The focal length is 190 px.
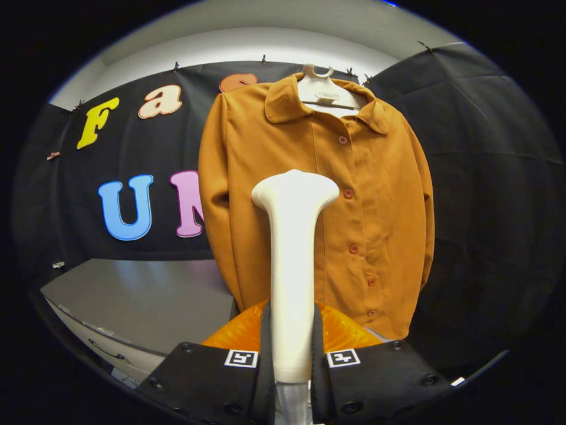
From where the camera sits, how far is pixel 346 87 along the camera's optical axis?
1.047ft

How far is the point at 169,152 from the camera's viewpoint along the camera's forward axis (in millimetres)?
708

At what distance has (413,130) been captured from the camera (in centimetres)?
70.1

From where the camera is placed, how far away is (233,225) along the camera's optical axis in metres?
0.273

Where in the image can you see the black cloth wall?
(490,177)

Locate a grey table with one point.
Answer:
(148,295)

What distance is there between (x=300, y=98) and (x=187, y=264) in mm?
464

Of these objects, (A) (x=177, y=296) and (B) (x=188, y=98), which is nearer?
(A) (x=177, y=296)

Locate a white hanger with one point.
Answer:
[325,91]

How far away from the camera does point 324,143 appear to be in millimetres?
289

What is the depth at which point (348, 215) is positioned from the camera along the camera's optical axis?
11.54 inches

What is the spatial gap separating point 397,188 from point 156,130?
95.0 cm

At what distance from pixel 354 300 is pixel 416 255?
0.166 meters

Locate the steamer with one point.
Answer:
(293, 248)

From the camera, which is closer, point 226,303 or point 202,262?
point 226,303

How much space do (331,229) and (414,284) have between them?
0.245m

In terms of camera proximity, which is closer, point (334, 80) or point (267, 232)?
point (267, 232)

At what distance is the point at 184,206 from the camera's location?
751 mm

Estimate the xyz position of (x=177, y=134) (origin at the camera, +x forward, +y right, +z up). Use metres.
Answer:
(0.712, -0.477, 0.403)

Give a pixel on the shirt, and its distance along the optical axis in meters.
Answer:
(384, 212), 0.304 meters

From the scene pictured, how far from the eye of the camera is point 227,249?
273 millimetres

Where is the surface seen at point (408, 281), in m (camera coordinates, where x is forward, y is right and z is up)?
(0.306, 0.252, -0.159)
